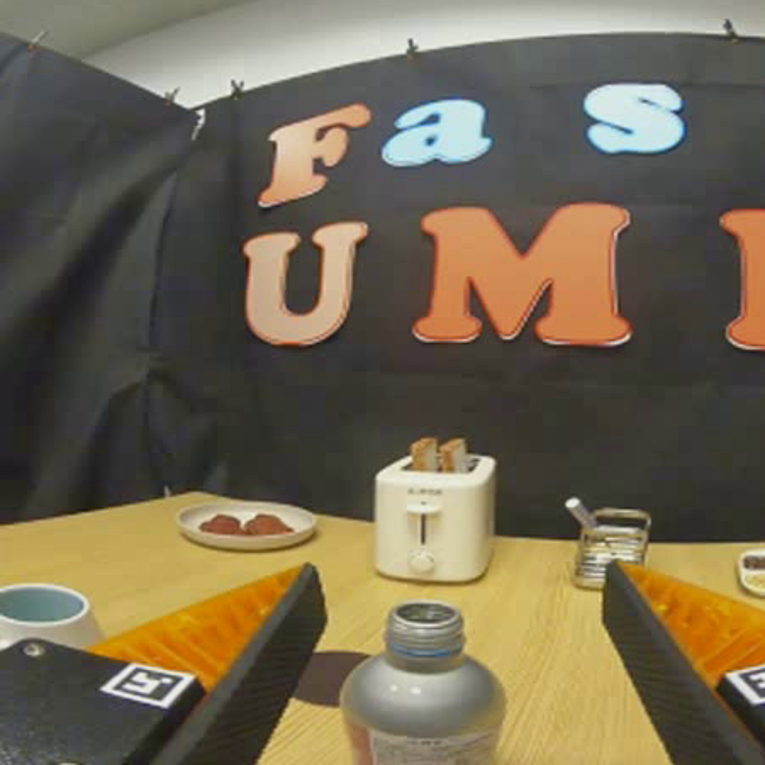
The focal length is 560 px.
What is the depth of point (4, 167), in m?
0.72
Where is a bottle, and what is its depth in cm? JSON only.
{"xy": [424, 709], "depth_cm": 17.8}
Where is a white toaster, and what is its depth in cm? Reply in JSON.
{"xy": [435, 516], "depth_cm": 59.6}
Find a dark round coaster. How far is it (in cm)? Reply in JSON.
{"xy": [328, 679], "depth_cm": 37.2}
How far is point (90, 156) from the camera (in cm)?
92.2
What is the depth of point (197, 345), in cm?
112.6
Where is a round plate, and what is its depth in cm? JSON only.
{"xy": [248, 524], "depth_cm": 81.4}
